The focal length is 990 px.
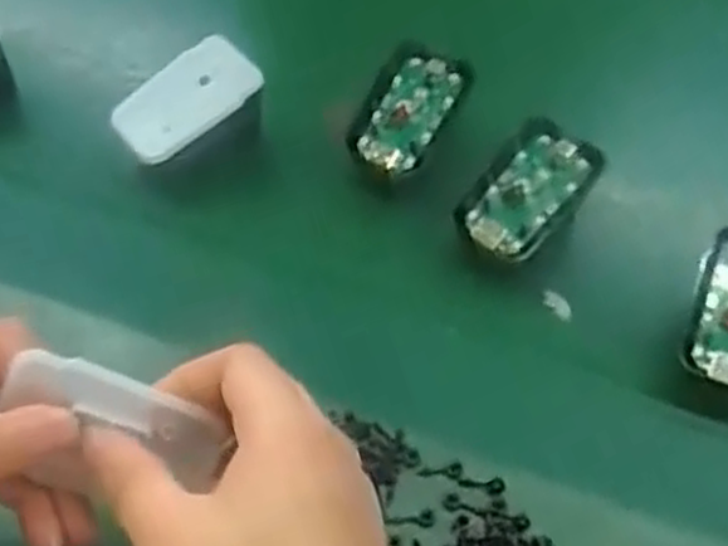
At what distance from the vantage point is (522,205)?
17.35 inches

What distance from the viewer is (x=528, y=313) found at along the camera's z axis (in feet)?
1.430

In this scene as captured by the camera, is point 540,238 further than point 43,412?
Yes

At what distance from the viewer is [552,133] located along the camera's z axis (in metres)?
0.449

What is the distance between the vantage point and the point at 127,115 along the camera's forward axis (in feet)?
1.482

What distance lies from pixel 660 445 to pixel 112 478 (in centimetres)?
23.1

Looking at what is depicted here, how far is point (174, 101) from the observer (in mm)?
452

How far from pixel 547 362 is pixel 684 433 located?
63 millimetres

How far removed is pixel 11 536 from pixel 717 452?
0.280 metres

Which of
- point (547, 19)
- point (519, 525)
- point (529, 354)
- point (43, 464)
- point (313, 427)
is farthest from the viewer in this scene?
point (547, 19)

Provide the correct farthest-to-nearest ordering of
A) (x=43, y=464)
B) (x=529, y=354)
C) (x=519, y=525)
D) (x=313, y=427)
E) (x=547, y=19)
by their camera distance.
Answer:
(x=547, y=19) → (x=529, y=354) → (x=519, y=525) → (x=43, y=464) → (x=313, y=427)

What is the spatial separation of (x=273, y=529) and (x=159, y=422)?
7.1 cm

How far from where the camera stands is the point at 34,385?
29.8 cm

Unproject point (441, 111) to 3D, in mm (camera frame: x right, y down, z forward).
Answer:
(36, -76, 464)

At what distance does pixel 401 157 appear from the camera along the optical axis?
460mm

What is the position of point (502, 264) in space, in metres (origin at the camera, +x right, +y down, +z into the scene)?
(0.061, -0.004, 0.440)

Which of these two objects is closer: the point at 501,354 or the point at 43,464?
the point at 43,464

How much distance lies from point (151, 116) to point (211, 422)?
0.635ft

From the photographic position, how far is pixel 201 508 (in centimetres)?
26.7

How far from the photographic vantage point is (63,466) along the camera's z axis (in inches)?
12.51

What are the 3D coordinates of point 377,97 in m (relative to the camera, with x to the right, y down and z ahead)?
(0.007, -0.083, 0.469)

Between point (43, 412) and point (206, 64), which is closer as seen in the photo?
point (43, 412)

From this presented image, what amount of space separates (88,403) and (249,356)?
51 millimetres
